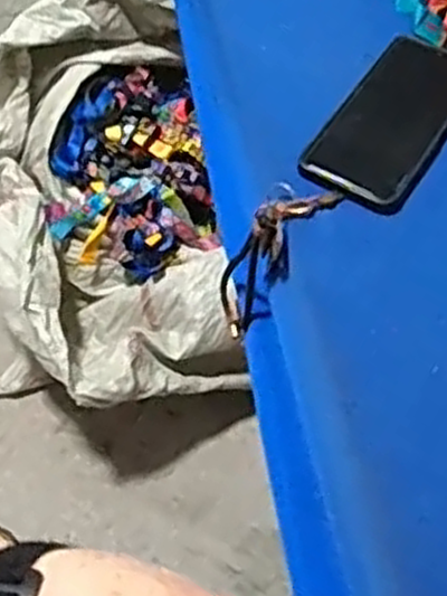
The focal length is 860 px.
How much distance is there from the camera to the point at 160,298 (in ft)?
3.830

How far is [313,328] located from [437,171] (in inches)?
5.78

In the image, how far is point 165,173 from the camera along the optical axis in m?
1.165

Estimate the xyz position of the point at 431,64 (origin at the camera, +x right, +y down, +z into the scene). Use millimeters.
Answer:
(156, -174, 630)

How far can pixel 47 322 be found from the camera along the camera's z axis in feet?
3.559

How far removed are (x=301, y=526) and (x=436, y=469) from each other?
4.36 inches

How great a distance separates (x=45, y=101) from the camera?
1.223 meters

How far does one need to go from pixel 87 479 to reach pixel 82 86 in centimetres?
56.4

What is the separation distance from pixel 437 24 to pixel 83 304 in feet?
2.413

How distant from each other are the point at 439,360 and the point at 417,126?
0.593 ft

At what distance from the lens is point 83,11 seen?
3.842 ft

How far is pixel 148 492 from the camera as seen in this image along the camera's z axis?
1.255 meters

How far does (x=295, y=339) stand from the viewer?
0.605 m

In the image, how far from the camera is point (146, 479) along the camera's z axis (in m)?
1.270

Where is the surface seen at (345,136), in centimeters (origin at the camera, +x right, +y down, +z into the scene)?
(8.9, -11.8, 62.2)

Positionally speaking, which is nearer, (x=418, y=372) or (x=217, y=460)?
(x=418, y=372)

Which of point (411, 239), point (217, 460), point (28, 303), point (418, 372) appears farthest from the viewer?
point (217, 460)

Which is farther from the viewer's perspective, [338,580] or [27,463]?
[27,463]

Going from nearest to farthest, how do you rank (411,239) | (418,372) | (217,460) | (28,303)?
1. (418,372)
2. (411,239)
3. (28,303)
4. (217,460)

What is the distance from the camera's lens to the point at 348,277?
0.569 meters

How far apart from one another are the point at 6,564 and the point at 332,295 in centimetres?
28.9

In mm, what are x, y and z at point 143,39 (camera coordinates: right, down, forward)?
(-119, -384, 1249)

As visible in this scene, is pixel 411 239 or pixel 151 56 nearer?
pixel 411 239
